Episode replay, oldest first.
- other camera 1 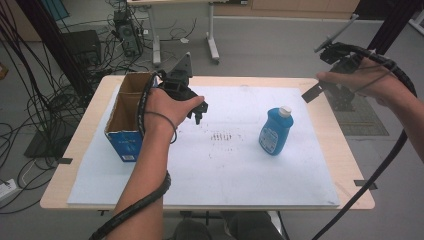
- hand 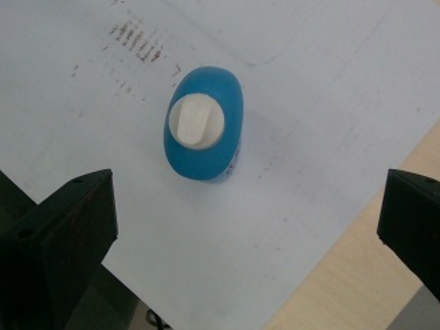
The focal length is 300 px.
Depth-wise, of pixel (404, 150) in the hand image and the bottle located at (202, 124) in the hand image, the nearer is the bottle located at (202, 124) in the hand image.
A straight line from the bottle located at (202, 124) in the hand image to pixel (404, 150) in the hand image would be 12 inches long.
